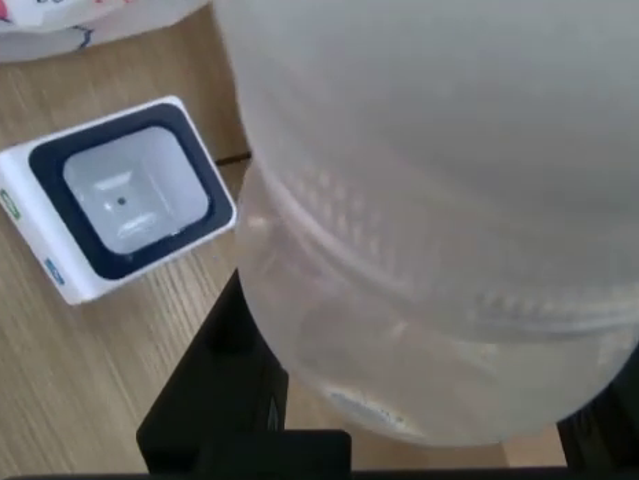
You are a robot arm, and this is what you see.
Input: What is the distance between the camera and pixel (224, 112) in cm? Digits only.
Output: 38
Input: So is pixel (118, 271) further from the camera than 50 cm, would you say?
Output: no
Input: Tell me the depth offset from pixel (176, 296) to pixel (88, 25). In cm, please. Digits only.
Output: -8
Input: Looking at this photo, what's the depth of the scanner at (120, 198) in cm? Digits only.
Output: 28
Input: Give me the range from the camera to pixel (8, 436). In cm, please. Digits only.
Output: 28
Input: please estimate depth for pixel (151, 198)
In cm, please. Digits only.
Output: 28
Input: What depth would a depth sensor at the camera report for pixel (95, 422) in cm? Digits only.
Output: 31
